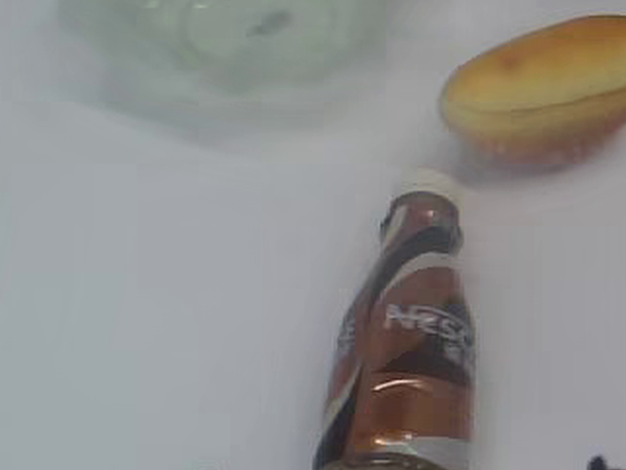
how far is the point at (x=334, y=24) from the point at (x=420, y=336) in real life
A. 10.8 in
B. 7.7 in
A.
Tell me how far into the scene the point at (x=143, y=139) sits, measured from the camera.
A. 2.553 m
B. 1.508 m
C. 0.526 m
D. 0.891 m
C.
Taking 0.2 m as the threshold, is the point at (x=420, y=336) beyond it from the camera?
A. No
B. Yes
B.
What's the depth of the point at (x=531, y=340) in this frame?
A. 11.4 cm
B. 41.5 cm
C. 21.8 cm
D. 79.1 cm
B.
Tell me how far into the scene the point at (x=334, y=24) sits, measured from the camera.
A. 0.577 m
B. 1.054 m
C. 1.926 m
A.
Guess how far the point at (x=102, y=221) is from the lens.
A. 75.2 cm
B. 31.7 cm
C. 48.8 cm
C.
